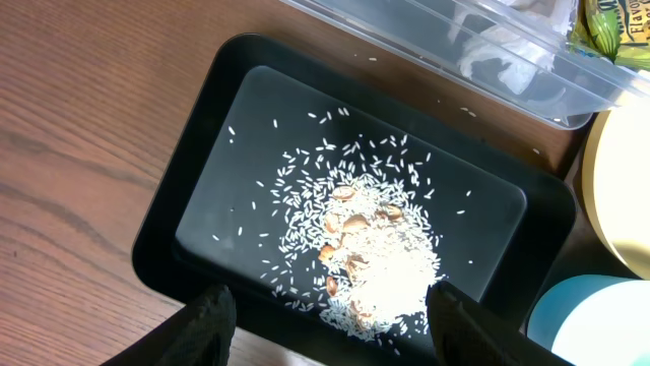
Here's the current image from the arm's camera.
the spot at pixel (500, 62) z-depth:
215 mm.
the spot at pixel (459, 176) depth value:
262 mm.
the spot at pixel (118, 80) depth value:
253 mm.
